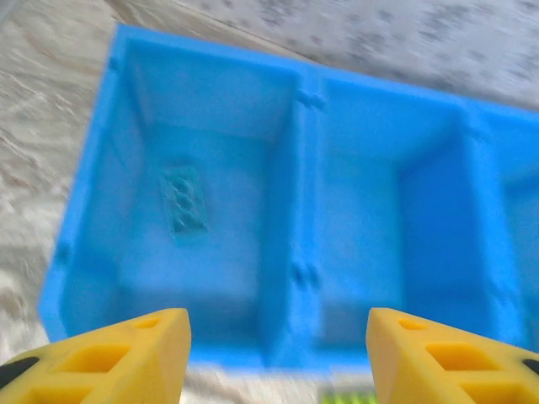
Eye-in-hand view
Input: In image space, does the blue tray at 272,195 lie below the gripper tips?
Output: No.
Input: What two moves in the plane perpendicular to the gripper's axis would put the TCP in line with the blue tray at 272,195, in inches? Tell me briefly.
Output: Shift 0.2 inches left and 2.2 inches down.
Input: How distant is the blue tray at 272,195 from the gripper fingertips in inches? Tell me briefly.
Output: That's about 8.7 inches.
